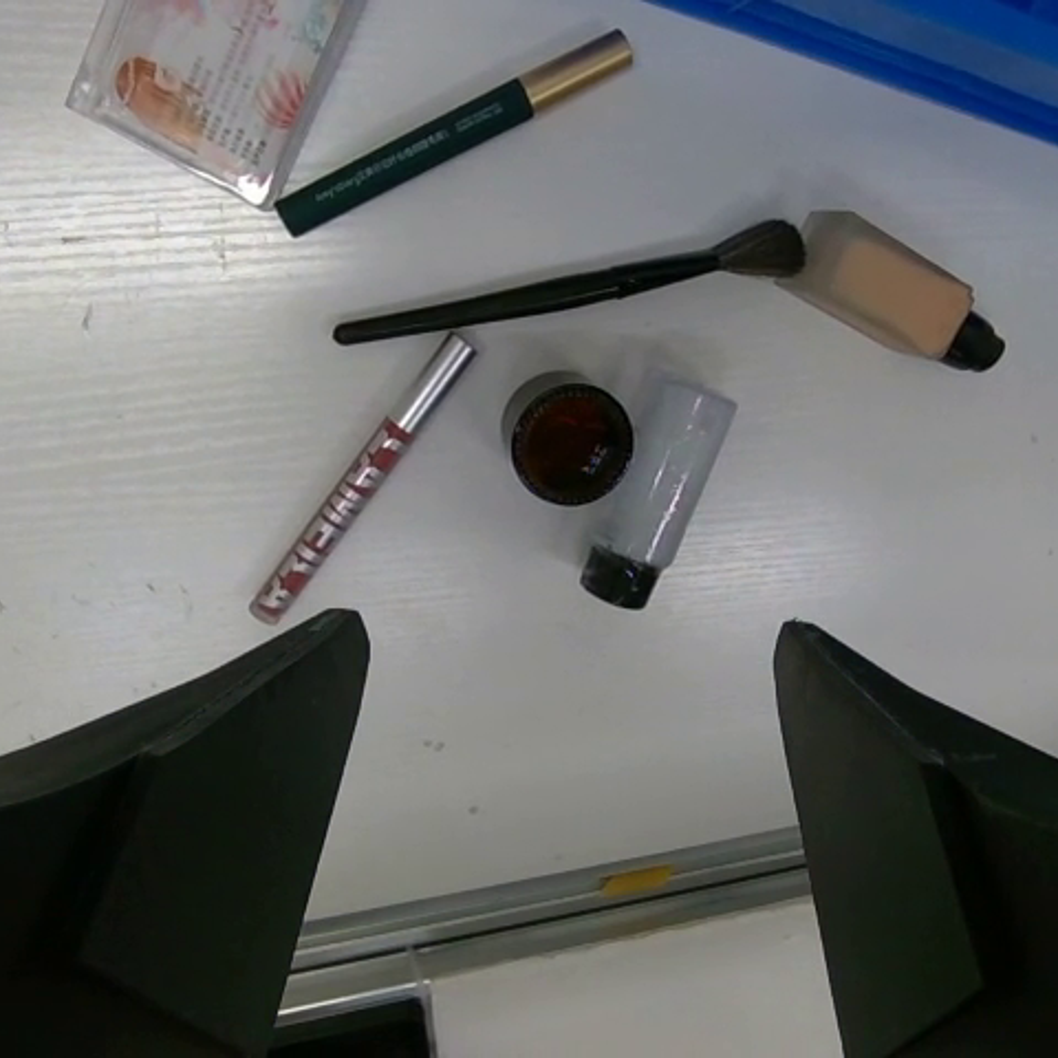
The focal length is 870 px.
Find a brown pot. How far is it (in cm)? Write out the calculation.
Location: (565, 437)
Edges: (519, 391), (614, 486)
Span in pixels = sqrt((614 - 519)^2 + (486 - 391)^2) = 134 px
Physical span ≈ 5.1 cm
Distance from the camera = focal length * physical span / span in pixels = 870 * 5.1 / 134 = 33.1 cm
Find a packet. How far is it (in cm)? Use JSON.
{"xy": [212, 84], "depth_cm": 26.6}
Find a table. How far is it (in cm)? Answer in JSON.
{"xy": [95, 417], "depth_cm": 30.1}
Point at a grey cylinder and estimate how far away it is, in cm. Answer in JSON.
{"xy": [657, 486], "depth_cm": 33.0}
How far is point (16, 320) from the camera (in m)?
0.29
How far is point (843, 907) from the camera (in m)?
0.11
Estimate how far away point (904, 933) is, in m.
0.09
